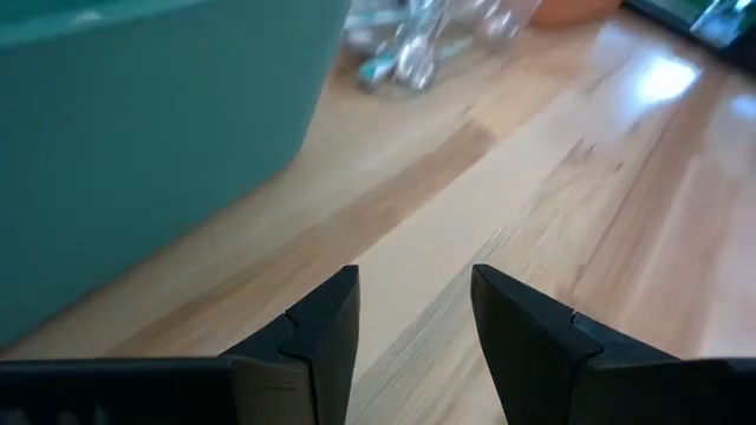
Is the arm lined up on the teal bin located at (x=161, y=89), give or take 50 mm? no
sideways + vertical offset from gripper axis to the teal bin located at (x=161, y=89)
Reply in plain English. Move 73 mm left and 53 mm up.
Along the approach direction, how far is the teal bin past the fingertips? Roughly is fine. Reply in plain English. Something like 17 mm.
